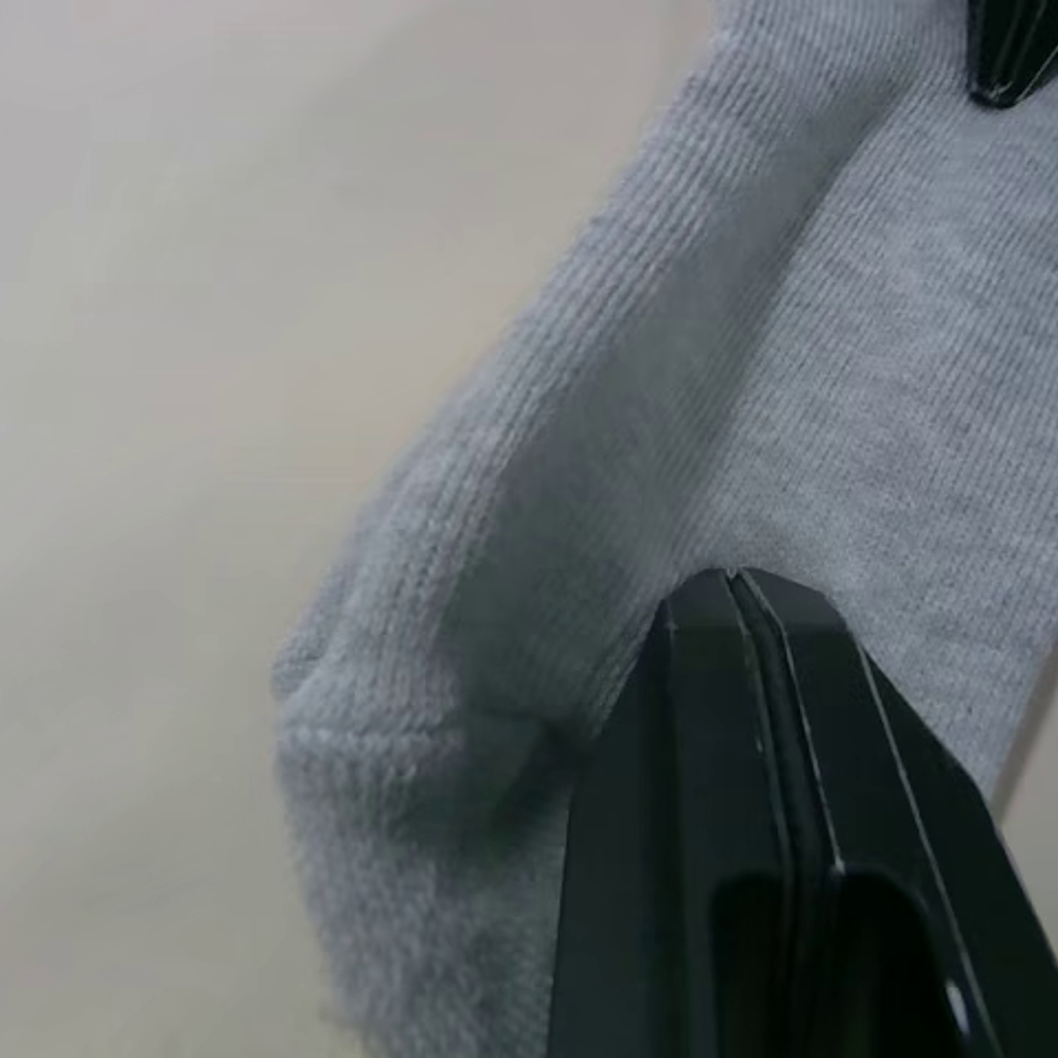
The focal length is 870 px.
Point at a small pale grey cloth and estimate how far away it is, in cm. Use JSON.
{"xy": [869, 336], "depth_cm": 9.8}
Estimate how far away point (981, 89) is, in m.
0.11
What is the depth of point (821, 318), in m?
0.10
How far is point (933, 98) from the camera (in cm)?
10.8
